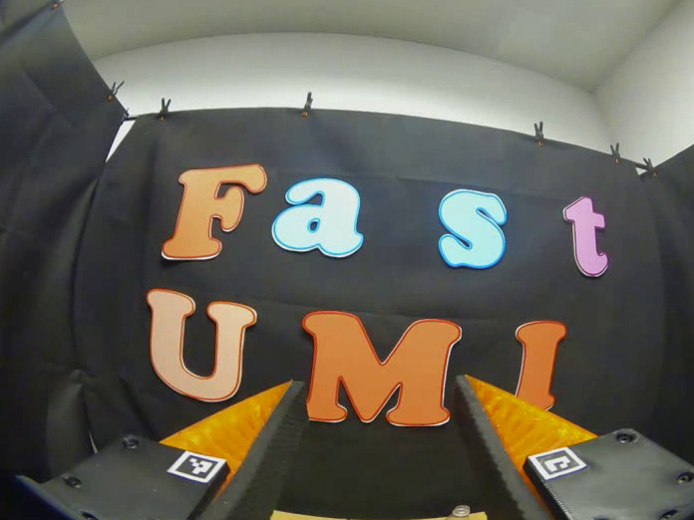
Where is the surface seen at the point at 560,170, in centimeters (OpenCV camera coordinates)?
(65.4, -30.4, 76.9)

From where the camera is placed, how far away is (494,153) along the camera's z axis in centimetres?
80.3

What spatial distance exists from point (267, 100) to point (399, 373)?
1.601 metres

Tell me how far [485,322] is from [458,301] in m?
0.085

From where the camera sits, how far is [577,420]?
0.543 metres

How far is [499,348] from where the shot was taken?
62.6cm

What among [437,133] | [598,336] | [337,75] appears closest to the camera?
[598,336]

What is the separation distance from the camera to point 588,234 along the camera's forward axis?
0.692m

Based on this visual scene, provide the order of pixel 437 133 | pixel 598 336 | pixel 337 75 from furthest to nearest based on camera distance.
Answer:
pixel 337 75 > pixel 437 133 > pixel 598 336

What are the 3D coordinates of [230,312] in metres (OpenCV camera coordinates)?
(-0.255, 0.132, 0.651)

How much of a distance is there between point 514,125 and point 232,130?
4.809 feet

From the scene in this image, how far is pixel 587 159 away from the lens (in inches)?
30.62

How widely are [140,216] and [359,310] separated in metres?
0.680

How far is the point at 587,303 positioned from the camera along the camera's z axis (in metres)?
0.642

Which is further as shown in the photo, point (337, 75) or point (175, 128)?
point (337, 75)

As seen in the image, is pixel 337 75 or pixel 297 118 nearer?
pixel 297 118

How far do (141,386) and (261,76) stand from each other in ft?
6.026

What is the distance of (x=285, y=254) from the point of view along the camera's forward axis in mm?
707

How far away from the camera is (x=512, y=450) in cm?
7.6

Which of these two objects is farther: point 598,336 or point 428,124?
point 428,124

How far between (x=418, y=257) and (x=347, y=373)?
1.080ft

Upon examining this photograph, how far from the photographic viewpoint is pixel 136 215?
75.5 cm

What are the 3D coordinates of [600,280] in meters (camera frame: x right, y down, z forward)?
(0.688, 0.078, 0.657)
